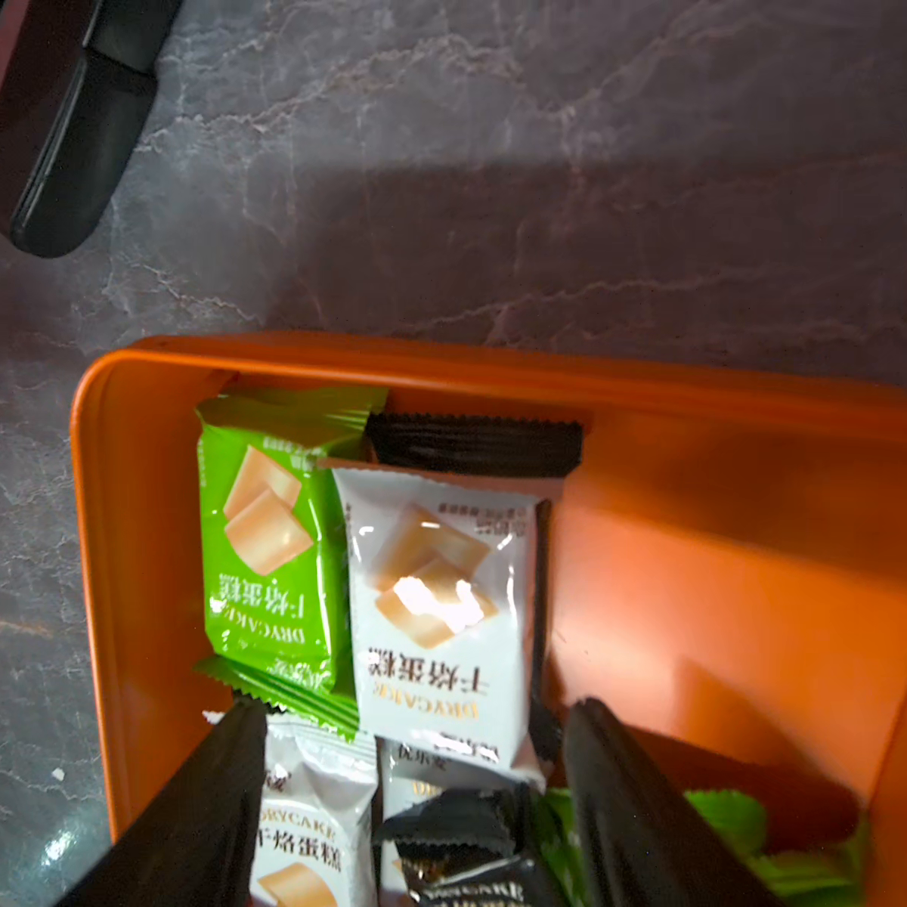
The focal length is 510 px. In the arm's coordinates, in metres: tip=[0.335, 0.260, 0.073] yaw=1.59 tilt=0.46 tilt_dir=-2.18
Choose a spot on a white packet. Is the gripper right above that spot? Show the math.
White packet: pixel (440, 598)
Spot straight below the gripper: (456, 651)
Error right in the picture ≈ -0.004 m
Error up in the picture ≈ 0.013 m
Picture right, in the arm's axes = (cos(yaw), sin(yaw)) = (cos(1.59), sin(1.59)) = (-0.019, 1.000)
Picture up, in the arm's axes = (-sin(yaw), cos(yaw)) = (-1.000, -0.019)
Move = error right · picture right + error up · picture up = -0.004 · (-0.019, 1.000) + 0.013 · (-1.000, -0.019) = (-0.013, -0.004) m
New position = tip + move = (0.335, 0.260) + (-0.013, -0.004) = (0.322, 0.256) m
Distance to move = √((-0.013)² + (-0.004)²) = 0.014 m
Lined up (within 0.02 m)? 0.014 < 0.02, so yes
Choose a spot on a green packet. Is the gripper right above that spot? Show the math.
Green packet: pixel (269, 540)
Spot straight below the gripper: (456, 651)
Error right in the picture ≈ -0.051 m
Error up in the picture ≈ 0.019 m
Picture right, in the arm's axes = (cos(yaw), sin(yaw)) = (cos(1.59), sin(1.59)) = (-0.019, 1.000)
Picture up, in the arm's axes = (-sin(yaw), cos(yaw)) = (-1.000, -0.019)
Move = error right · picture right + error up · picture up = -0.051 · (-0.019, 1.000) + 0.019 · (-1.000, -0.019) = (-0.018, -0.051) m
New position = tip + move = (0.335, 0.260) + (-0.018, -0.051) = (0.317, 0.209) m
Distance to move = √((-0.018)² + (-0.051)²) = 0.054 m
Lined up (within 0.02 m)? 0.054 ≥ 0.02, so no
